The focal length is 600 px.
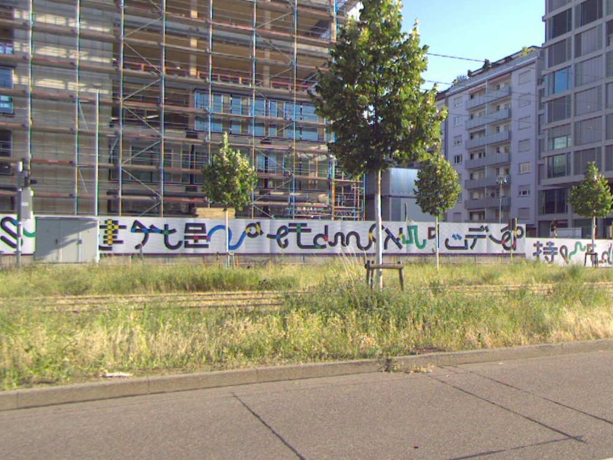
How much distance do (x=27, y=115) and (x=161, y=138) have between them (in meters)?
8.05

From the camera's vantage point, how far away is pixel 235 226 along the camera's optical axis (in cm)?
3727

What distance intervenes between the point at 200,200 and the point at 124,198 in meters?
5.01

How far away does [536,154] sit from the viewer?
73.2 metres

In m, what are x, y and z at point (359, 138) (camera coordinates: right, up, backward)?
(0.90, 1.46, -9.85)

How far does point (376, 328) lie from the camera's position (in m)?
8.05

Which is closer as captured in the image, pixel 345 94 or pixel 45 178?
pixel 345 94

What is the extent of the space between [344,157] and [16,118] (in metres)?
36.4

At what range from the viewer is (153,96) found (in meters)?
42.9

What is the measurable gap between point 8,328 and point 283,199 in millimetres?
37988

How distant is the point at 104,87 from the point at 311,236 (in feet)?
57.1

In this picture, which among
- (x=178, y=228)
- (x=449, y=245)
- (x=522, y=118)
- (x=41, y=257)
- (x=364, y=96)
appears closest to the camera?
(x=364, y=96)

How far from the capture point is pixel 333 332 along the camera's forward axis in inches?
310

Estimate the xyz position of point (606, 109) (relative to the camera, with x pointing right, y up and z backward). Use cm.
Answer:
(3049, 1180, -5759)

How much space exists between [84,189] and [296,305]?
34.9 meters

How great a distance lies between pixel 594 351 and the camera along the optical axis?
708 cm

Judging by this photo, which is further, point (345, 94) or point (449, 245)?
point (449, 245)

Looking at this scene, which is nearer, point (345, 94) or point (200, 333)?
point (200, 333)

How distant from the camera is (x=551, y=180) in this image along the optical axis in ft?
217

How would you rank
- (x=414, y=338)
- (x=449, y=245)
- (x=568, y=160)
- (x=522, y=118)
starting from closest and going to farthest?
1. (x=414, y=338)
2. (x=449, y=245)
3. (x=568, y=160)
4. (x=522, y=118)

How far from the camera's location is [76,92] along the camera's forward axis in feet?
132

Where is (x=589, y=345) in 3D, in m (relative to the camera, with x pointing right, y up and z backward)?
(3.71, -1.46, -7.43)

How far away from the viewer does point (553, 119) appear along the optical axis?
212 ft
